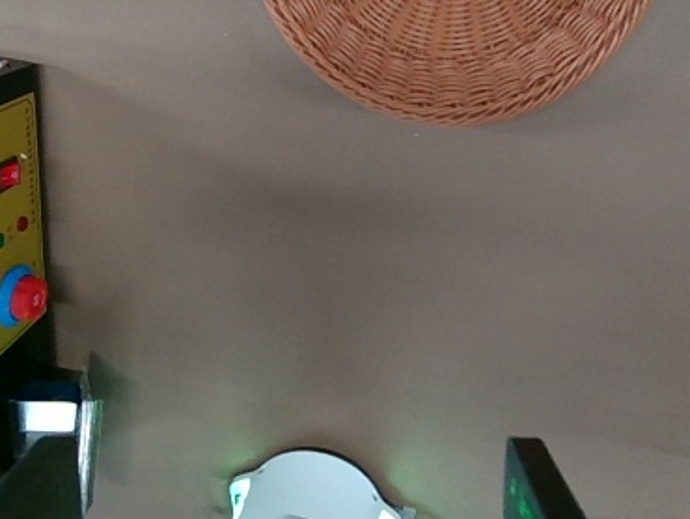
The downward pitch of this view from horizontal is 61 degrees.
